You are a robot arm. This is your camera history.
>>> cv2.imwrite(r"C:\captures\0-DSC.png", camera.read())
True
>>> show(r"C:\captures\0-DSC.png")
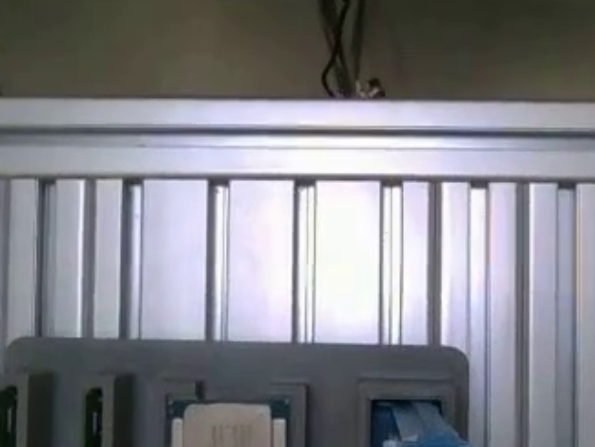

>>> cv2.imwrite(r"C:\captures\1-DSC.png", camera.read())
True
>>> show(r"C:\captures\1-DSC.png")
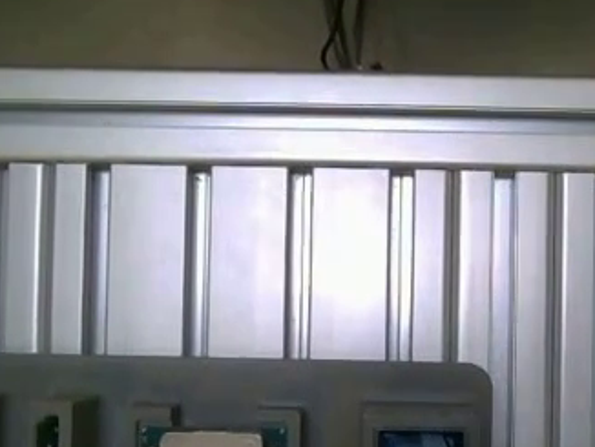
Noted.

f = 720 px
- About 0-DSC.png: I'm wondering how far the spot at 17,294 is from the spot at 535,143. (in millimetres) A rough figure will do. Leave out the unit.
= 246
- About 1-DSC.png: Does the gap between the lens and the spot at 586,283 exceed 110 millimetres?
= Yes.
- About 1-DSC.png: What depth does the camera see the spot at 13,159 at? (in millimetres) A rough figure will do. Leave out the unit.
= 296
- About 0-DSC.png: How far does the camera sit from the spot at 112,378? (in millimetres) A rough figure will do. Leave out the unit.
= 300
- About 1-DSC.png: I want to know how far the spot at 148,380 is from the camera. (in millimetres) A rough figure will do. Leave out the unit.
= 272
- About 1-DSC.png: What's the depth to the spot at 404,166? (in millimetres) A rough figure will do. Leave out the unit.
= 280
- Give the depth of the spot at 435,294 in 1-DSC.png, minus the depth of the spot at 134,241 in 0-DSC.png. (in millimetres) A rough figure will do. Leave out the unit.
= -69
